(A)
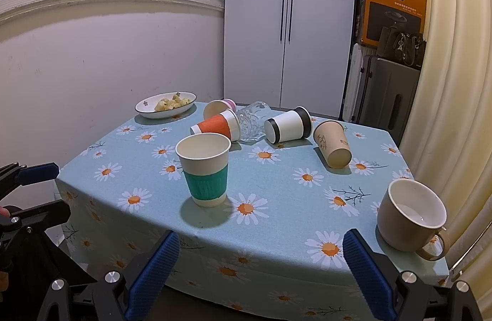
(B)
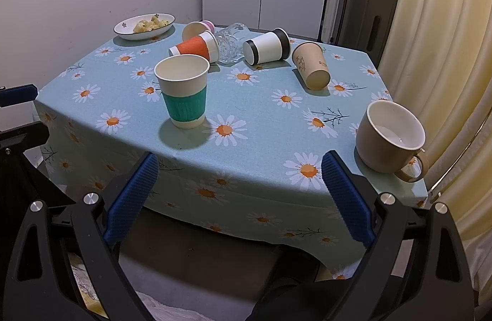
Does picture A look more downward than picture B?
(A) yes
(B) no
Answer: (B) no
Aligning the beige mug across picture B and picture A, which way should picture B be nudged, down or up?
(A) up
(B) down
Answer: (B) down
